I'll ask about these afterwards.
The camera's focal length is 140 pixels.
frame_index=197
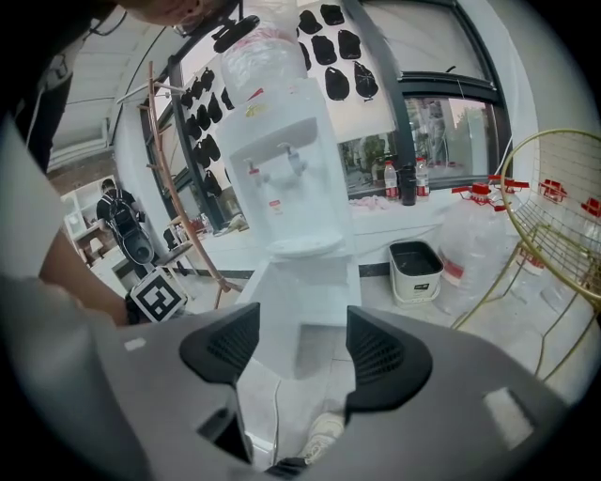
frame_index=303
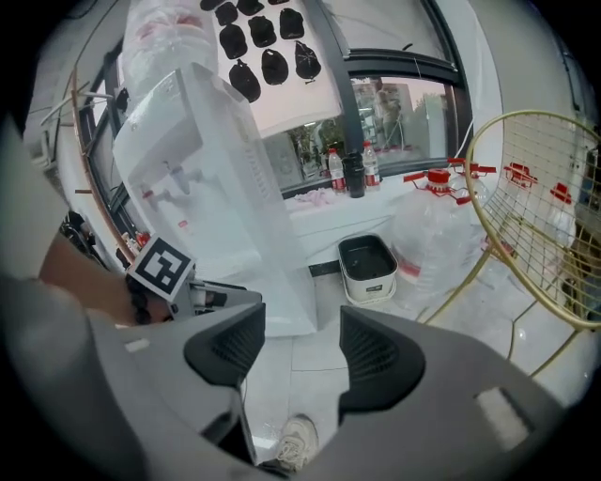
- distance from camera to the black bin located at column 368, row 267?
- about 21.8in
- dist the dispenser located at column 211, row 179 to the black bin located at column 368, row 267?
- about 23.5in
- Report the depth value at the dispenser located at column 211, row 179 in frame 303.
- about 9.0in
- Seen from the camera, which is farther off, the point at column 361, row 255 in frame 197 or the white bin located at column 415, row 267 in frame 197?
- the point at column 361, row 255 in frame 197
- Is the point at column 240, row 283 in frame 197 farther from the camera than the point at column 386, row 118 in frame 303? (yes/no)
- yes
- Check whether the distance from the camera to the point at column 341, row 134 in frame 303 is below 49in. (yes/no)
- yes
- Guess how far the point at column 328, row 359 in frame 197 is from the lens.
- about 17.7in
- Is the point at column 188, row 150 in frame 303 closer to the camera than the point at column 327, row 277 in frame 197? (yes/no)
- yes
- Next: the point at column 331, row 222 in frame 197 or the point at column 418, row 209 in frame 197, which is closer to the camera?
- the point at column 331, row 222 in frame 197
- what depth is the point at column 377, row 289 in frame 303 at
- about 18.3in
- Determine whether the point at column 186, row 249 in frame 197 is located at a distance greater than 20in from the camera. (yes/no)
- yes
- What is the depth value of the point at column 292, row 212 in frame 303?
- about 26.0in
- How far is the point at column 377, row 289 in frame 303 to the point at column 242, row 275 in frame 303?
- about 17.7in
